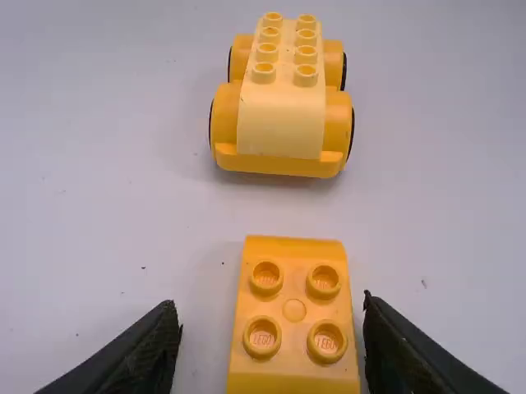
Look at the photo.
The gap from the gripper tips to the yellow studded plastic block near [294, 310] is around 1.2 centimeters.
